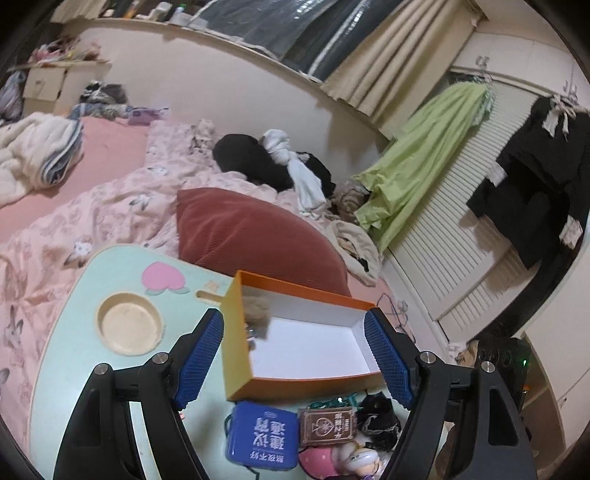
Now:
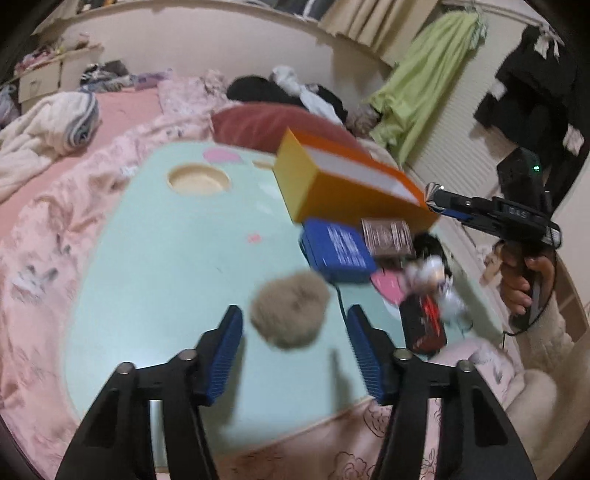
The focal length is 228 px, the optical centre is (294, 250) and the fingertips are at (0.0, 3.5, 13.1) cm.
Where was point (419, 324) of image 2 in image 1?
out of view
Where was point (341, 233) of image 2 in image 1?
[272, 426]
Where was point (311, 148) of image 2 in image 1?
[264, 292]
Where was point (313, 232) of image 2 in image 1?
[240, 423]
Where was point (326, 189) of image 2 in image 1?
[260, 385]
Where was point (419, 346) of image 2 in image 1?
out of view
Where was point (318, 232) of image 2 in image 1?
[245, 425]
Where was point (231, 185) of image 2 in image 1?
[163, 336]
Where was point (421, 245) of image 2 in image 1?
[368, 411]
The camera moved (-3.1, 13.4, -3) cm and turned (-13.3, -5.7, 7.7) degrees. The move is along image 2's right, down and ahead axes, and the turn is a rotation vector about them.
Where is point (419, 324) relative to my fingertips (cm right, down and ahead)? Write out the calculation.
In image 1: out of view, so can't triangulate
Depth by eye ≈ 18.1 cm
Right of the camera ≈ 11.6 cm
Down from the camera ≈ 6.8 cm
From the fingertips = (right, down, depth) − fingertips = (11.6, 6.8, 18.1) − (0.0, 3.5, 13.1) = (11.6, 3.3, 5.0) cm
Between the fingers? no
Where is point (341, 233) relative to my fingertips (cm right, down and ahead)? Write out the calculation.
In image 1: (272, 426)
Lens distortion: too large to triangulate
Depth by eye ≈ 22.3 cm
Right of the camera = (x − centre x) × depth ÷ focal length = (341 − 294) × 22.3 ÷ 228 = 4.6 cm
Down from the camera = (y − centre y) × depth ÷ focal length = (233 − 250) × 22.3 ÷ 228 = -1.7 cm
From the fingertips = (right, down, depth) − fingertips = (4.6, -1.7, 22.3) − (0.0, 3.5, 13.1) = (4.6, -5.2, 9.2) cm
Between the fingers? no
